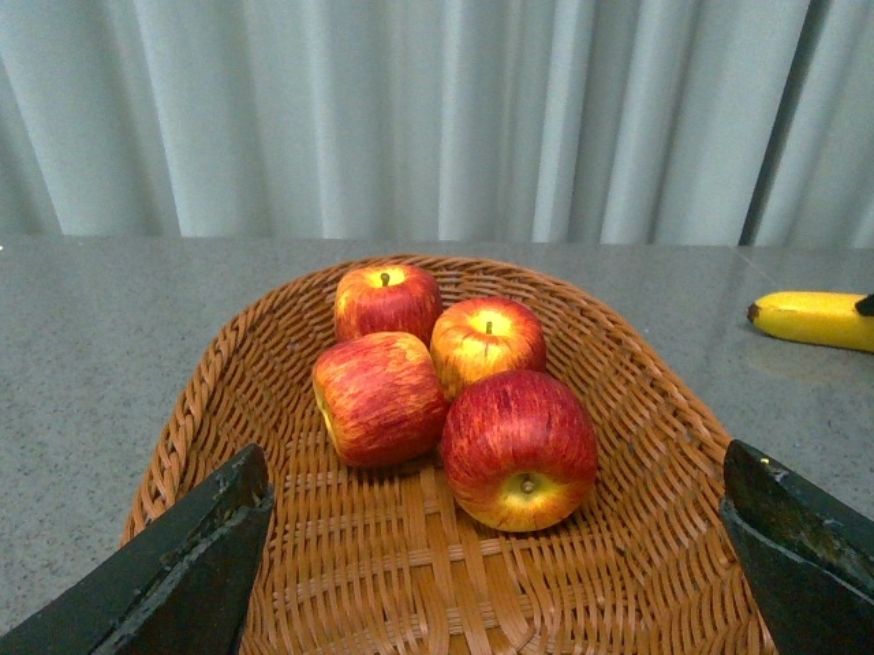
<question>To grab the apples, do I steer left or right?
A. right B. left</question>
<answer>B</answer>
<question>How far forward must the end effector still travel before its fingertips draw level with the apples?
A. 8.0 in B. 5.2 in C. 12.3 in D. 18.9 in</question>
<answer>B</answer>
